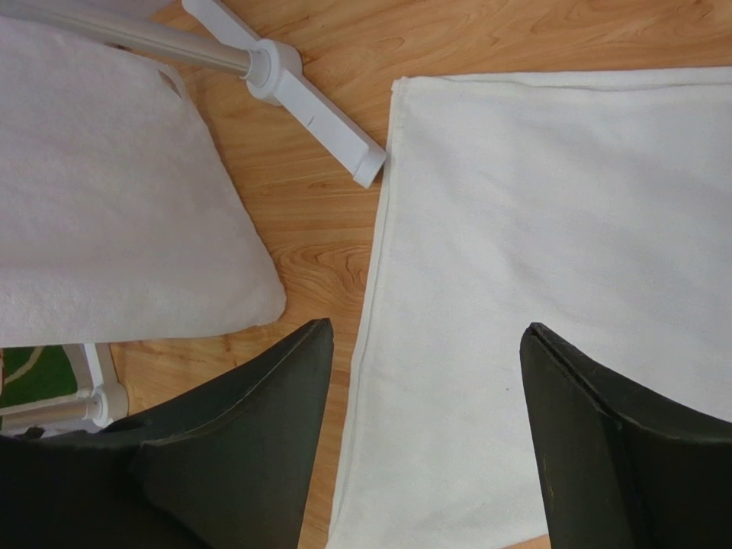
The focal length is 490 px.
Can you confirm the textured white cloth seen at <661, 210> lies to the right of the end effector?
Yes.
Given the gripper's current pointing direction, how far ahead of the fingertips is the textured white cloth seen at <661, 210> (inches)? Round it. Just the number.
5
